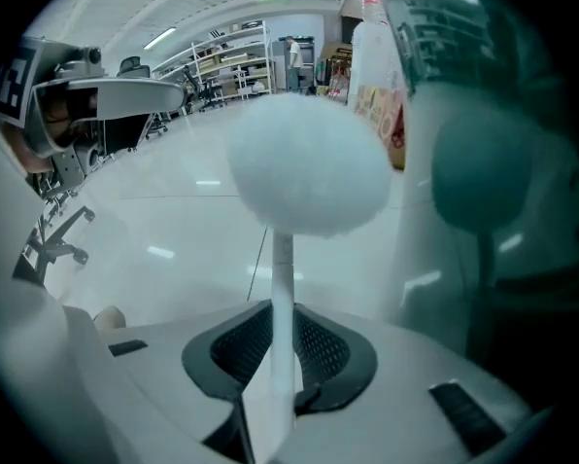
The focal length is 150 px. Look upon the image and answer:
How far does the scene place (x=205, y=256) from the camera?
0.289m

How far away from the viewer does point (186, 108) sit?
246.0 centimetres

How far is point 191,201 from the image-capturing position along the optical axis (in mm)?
396

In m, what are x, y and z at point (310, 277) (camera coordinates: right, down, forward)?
(0.039, 0.085, 0.265)

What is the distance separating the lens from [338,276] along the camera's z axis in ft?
0.859

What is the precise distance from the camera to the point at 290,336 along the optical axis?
0.099 meters

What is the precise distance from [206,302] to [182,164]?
0.680m

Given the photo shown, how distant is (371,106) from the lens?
53.3 cm

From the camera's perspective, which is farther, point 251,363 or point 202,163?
point 202,163

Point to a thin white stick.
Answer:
[282,278]

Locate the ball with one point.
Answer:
(309,165)

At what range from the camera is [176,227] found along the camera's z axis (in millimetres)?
338

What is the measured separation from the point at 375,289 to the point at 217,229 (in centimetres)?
36.5

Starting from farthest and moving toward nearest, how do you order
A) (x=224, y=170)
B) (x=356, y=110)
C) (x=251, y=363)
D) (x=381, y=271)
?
1. (x=356, y=110)
2. (x=224, y=170)
3. (x=381, y=271)
4. (x=251, y=363)

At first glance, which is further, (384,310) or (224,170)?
(224,170)

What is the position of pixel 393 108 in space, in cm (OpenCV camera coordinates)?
(38.2, -44.2, 36.7)

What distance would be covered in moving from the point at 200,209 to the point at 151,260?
0.190 meters

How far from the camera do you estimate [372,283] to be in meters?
0.248

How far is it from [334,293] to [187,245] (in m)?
0.337
